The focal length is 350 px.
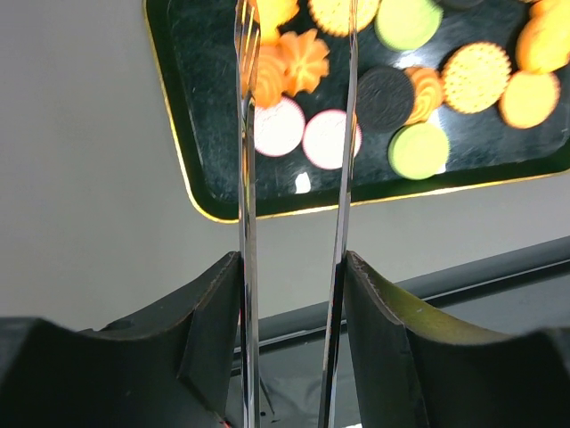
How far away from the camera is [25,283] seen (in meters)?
0.32

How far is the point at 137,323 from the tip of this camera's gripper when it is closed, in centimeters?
8.2

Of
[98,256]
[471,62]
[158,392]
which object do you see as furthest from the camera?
[98,256]

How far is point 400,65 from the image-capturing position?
0.846 feet

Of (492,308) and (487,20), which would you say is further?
(492,308)

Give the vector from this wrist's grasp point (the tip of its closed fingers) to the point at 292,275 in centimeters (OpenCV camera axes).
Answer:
(0.2, 3.7, 17.3)

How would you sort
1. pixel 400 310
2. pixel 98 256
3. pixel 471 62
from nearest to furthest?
1. pixel 400 310
2. pixel 471 62
3. pixel 98 256

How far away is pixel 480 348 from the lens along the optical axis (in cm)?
4.3

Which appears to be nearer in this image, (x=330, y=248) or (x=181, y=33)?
(x=181, y=33)

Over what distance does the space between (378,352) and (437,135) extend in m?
0.23

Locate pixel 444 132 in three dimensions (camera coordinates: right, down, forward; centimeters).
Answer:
(12.3, -6.5, 27.3)

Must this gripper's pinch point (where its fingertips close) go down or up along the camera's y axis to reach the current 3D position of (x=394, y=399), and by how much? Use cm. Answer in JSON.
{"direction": "down", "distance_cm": 2.0}

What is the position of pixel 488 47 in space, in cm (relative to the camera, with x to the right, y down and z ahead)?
(14.1, -11.8, 24.4)

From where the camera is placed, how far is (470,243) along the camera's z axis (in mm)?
312

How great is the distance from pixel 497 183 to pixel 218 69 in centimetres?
23.3

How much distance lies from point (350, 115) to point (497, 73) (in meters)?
0.11

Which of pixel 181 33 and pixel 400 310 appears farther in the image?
pixel 181 33

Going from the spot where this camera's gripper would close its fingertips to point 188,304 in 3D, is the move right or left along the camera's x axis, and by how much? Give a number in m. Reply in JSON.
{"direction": "left", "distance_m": 0.027}

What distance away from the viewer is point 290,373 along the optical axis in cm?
35.1

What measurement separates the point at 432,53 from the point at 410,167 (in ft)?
0.28

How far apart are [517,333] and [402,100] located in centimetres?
26.5

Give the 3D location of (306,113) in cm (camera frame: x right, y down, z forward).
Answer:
(1.3, -7.8, 26.9)

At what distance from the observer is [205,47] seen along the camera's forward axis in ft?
0.83

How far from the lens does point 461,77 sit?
25.0 centimetres

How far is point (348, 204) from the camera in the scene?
28.6cm

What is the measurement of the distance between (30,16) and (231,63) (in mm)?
147

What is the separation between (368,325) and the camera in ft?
0.32
